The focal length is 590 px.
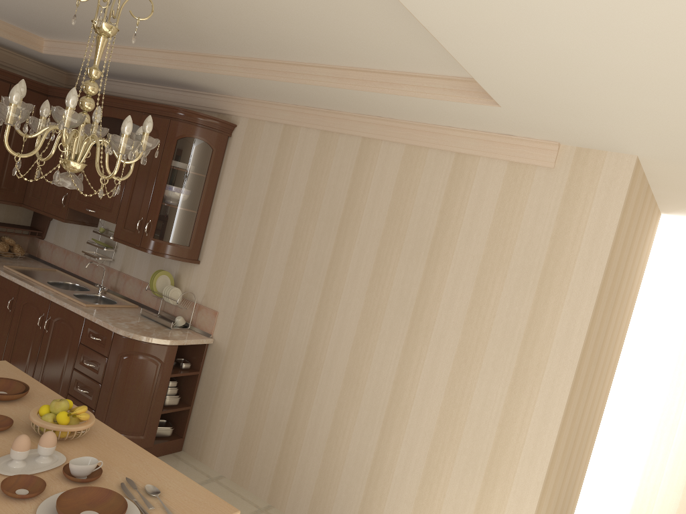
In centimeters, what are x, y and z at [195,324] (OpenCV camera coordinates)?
(-104, 48, 420)

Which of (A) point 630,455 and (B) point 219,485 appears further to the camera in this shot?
(A) point 630,455

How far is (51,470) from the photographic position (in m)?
2.01

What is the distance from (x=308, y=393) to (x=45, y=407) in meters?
1.71

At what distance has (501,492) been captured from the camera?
302cm

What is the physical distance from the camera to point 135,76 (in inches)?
174

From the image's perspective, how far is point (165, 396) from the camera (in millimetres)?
3859

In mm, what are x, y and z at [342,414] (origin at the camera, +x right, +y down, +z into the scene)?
(-2, 939, 3535)

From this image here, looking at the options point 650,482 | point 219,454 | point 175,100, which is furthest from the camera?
point 650,482

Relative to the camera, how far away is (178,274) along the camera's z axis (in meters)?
4.35

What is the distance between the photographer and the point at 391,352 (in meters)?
3.41

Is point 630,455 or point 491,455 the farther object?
point 630,455

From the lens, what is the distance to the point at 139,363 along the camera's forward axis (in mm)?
3732

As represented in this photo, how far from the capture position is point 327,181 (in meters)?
3.74

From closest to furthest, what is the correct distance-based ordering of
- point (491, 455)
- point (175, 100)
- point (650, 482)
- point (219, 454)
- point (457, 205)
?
point (491, 455) → point (457, 205) → point (219, 454) → point (175, 100) → point (650, 482)

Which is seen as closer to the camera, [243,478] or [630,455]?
[243,478]

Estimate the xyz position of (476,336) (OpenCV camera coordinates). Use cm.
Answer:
(71, 42, 316)

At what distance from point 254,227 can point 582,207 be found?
209 cm

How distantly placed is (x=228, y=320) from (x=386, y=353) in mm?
1217

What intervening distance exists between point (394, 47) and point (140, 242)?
2.45 meters

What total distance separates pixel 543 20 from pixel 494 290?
175cm

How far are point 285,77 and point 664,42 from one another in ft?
6.85

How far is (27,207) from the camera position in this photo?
4.89 meters
